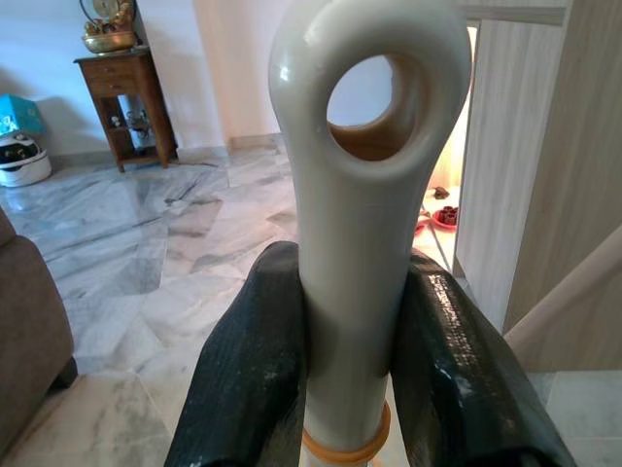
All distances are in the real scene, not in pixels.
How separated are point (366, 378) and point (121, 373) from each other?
1213 mm

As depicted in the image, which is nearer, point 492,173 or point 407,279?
point 407,279

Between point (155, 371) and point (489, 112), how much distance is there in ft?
3.598

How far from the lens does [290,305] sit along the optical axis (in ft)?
0.226

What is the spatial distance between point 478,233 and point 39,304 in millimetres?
1088

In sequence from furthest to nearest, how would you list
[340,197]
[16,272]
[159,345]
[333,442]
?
[159,345] > [16,272] > [333,442] > [340,197]

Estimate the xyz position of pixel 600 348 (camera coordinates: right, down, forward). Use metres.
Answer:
(0.657, 0.270, 0.921)

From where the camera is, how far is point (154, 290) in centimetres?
141.2

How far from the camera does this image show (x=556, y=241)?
78.4 centimetres

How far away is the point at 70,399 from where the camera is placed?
103.8 cm

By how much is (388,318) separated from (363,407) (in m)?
0.027

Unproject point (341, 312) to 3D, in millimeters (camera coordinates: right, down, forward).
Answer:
(4, 14, 71)

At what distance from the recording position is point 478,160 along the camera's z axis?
40.08 inches

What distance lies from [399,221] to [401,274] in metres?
0.012

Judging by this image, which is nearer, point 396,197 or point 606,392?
point 396,197

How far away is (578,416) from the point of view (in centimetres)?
86.3

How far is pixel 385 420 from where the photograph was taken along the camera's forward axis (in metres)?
0.101

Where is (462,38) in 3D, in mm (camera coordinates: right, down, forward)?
(24, -32, 66)

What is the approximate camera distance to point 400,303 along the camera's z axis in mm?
75

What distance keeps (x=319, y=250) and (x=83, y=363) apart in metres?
1.332

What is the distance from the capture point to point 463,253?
119.9 centimetres

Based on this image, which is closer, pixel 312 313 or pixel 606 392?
pixel 312 313

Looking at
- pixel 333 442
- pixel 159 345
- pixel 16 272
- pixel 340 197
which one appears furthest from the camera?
pixel 159 345
